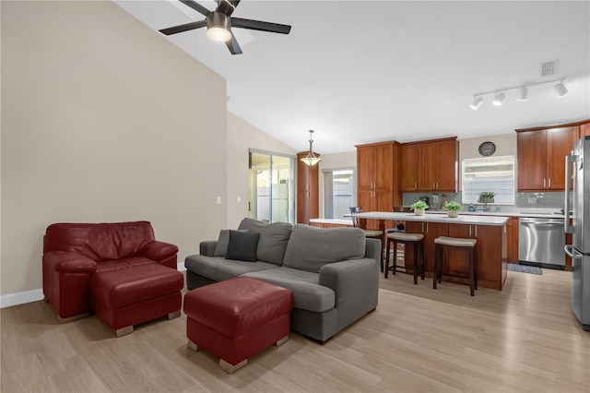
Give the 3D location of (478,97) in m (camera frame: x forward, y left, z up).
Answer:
(4.56, -2.84, 1.53)

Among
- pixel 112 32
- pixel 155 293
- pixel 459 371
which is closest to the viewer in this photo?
pixel 459 371

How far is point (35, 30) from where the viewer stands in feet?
11.7

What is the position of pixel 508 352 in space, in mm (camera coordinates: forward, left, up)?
(2342, -1693, -1239)

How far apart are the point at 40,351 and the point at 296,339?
6.81 feet

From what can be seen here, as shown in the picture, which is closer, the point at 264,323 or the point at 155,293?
the point at 264,323

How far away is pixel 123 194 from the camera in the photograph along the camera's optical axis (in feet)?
14.1

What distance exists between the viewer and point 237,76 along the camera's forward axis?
5.34 metres

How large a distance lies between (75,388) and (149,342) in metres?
0.63

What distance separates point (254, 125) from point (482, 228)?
17.6 ft

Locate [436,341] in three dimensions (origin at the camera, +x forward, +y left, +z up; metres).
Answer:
(2.52, -1.21, -1.24)

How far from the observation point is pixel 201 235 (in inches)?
207

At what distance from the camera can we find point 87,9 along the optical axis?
394 centimetres

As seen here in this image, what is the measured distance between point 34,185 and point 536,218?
7.53m

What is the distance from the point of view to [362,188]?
7281 mm

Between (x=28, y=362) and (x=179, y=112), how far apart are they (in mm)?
3775

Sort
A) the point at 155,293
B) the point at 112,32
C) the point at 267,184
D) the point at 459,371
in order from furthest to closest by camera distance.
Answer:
the point at 267,184 → the point at 112,32 → the point at 155,293 → the point at 459,371

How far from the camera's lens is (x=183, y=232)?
5020 millimetres

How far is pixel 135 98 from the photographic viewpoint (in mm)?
4406

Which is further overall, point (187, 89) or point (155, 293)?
point (187, 89)

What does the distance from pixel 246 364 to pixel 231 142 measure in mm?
5393

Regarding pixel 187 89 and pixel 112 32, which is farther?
pixel 187 89

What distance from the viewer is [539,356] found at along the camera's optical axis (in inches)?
90.1
